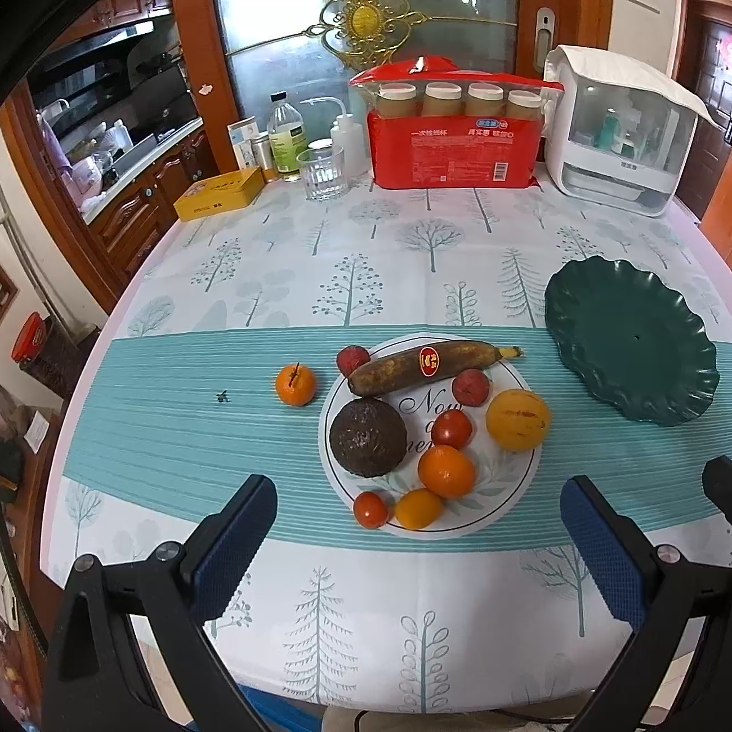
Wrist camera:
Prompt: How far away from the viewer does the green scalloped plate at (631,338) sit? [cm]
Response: It's roughly 34.4 cm from the lens.

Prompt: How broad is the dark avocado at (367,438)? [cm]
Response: Best guess: 6.0 cm.

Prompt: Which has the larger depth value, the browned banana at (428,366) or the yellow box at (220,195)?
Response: Farther: the yellow box

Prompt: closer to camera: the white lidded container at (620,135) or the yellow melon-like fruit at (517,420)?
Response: I'd say the yellow melon-like fruit.

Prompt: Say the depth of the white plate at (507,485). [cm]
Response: Maybe 27.8 cm.

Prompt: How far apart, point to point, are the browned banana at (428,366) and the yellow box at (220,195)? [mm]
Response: Approximately 565 mm.

